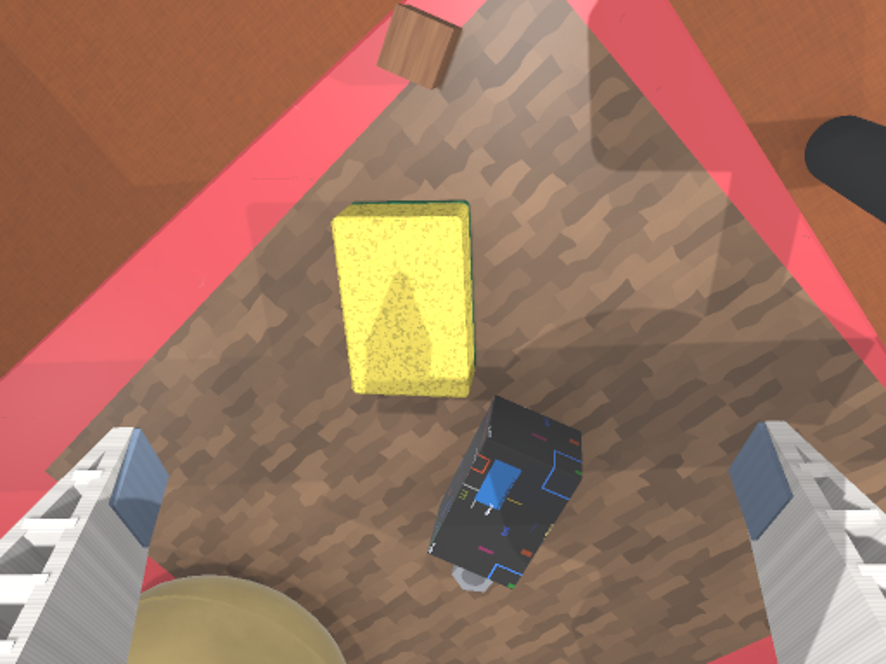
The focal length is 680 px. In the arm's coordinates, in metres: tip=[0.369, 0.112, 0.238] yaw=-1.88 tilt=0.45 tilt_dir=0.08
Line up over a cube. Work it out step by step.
Cube: at (417, 45)
Where the gripper would land: (528, 167)
Offset right in the picture ≈ -0.052 m
Offset up in the picture ≈ 0.059 m
Picture right, in the arm's axes = (cos(yaw), sin(yaw)) = (cos(-1.88), sin(-1.88)) = (-0.304, -0.953)
Picture up, in the arm's axes = (-sin(yaw), cos(yaw)) = (0.953, -0.304)
Move = offset right × picture right + offset up × picture up = -0.052 × (-0.304, -0.953) + 0.059 × (0.953, -0.304) = (0.072, 0.032) m
New position = tip + move = (0.369, 0.112) + (0.072, 0.032) = (0.441, 0.144) m
Distance to move = √(0.072² + 0.032²) = 0.079 m
Already lined up (within 0.02 m)? 0.079 ≥ 0.02, so no
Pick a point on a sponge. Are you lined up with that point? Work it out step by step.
Sponge: at (407, 296)
Where the gripper would land: (528, 167)
Offset right in the picture ≈ -0.058 m
Offset up in the picture ≈ -0.062 m
Picture right, in the arm's axes = (cos(yaw), sin(yaw)) = (cos(-1.88), sin(-1.88)) = (-0.304, -0.953)
Picture up, in the arm's axes = (-sin(yaw), cos(yaw)) = (0.953, -0.304)
Move = offset right × picture right + offset up × picture up = -0.058 × (-0.304, -0.953) + (-0.062) × (0.953, -0.304) = (-0.041, 0.074) m
New position = tip + move = (0.369, 0.112) + (-0.041, 0.074) = (0.328, 0.186) m
Distance to move = √((-0.041)² + 0.074²) = 0.085 m
Lined up (within 0.02 m)? 0.085 ≥ 0.02, so no
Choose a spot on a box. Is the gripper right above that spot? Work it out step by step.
Box: at (507, 491)
Where the gripper would land: (528, 167)
Offset right in the picture ≈ 0.000 m
Offset up in the picture ≈ -0.170 m
Picture right, in the arm's axes = (cos(yaw), sin(yaw)) = (cos(-1.88), sin(-1.88)) = (-0.304, -0.953)
Picture up, in the arm's axes = (-sin(yaw), cos(yaw)) = (0.953, -0.304)
Move = offset right × picture right + offset up × picture up = 0.000 × (-0.304, -0.953) + (-0.170) × (0.953, -0.304) = (-0.162, 0.052) m
New position = tip + move = (0.369, 0.112) + (-0.162, 0.052) = (0.207, 0.164) m
Distance to move = √((-0.162)² + 0.052²) = 0.170 m
Lined up (within 0.02 m)? 0.170 ≥ 0.02, so no
